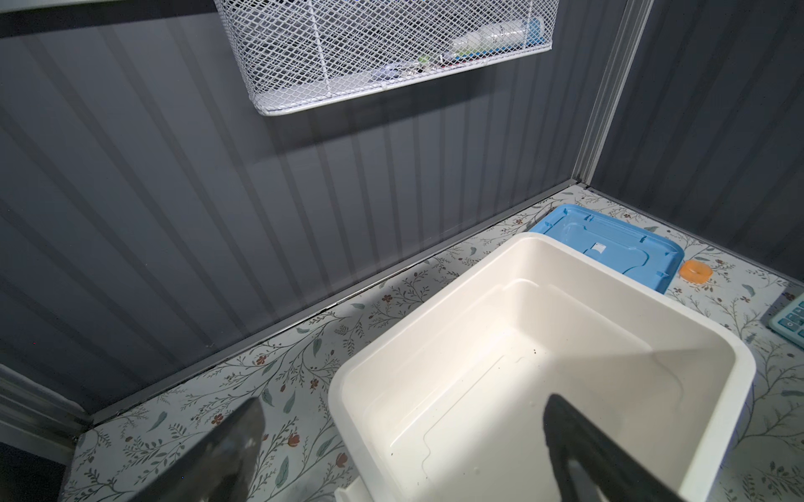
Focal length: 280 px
- how much do we shift the wrist sideways to center the fingers on the white bin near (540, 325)
I need it in mm.
- 214 mm to the right.
- how far till the fingertips are even with the white bin
I need it in mm.
- 272 mm.
